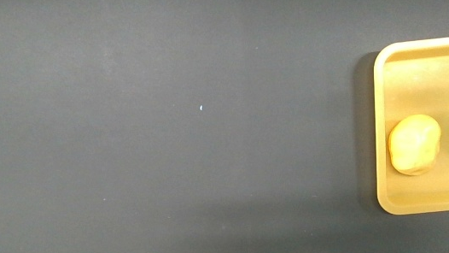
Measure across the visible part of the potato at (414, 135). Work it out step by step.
Real span ≈ 9.2 cm
Endpoints: (414, 114), (414, 175)
Apparent span = 175 - 114 = 61 px
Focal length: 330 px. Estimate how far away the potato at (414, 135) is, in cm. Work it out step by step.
Depth = focal length × real span / apparent span = 330 × 9.2 / 61 = 49.8 cm
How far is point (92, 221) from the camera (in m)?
0.55
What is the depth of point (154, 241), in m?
0.55
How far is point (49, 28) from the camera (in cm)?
51.6
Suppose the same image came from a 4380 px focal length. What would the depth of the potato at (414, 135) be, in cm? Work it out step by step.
Depth = focal length × real span / apparent span = 4380 × 9.2 / 61 = 660.6 cm
